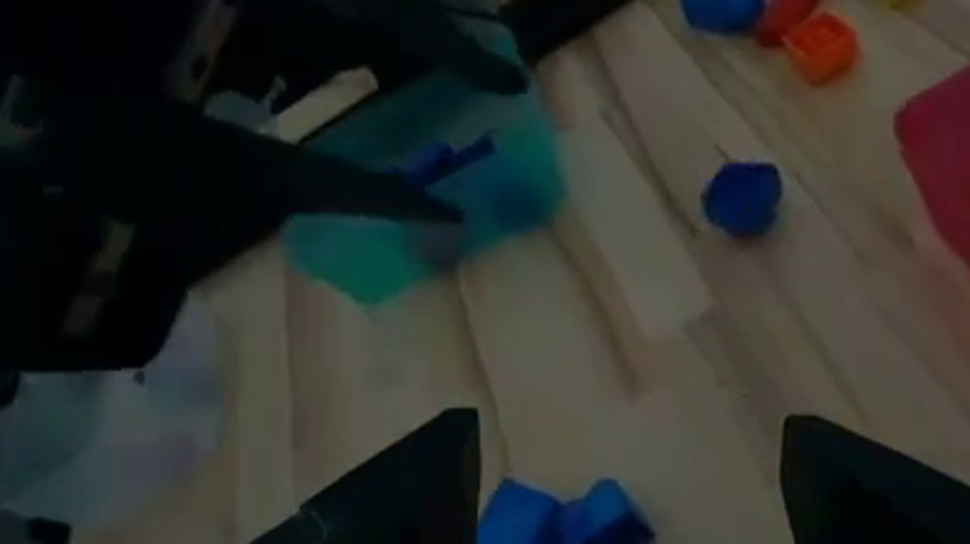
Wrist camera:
The gap from the gripper tips to the small blue square block at <515, 537> is around 0.263 m.
